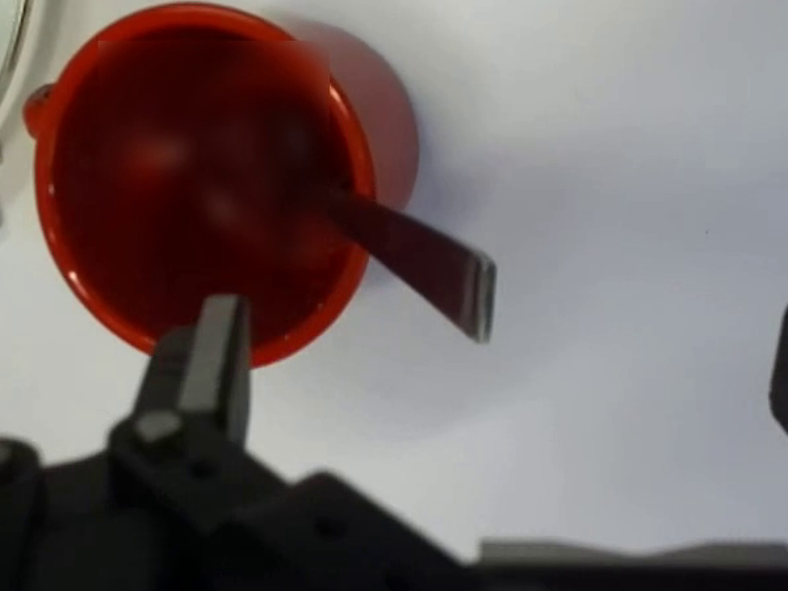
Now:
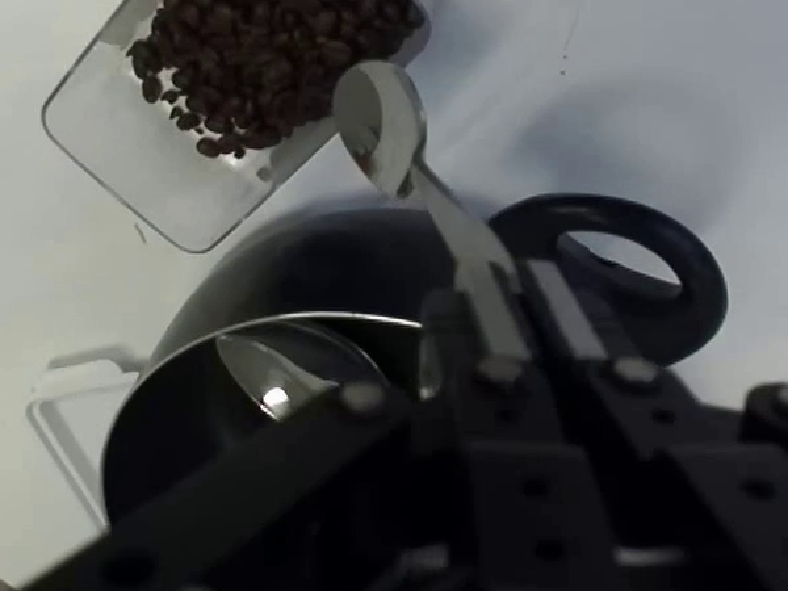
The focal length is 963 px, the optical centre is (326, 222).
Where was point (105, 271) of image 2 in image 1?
out of view
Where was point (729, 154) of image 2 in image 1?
out of view
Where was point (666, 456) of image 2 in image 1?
on the gripper
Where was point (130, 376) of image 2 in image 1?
out of view
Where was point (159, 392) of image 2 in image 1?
out of view
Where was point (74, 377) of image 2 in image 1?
out of view
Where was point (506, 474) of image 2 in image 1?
on the gripper
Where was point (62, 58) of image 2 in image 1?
out of view
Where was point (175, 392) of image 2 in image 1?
out of view
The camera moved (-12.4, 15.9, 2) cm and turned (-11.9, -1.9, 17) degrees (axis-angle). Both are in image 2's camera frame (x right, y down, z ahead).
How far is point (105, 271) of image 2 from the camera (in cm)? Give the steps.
In image 1: out of view, so can't triangulate
Estimated depth ≈ 50.1 cm
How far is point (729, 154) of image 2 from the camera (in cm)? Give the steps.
In image 1: out of view, so can't triangulate
Estimated depth ≈ 38.9 cm
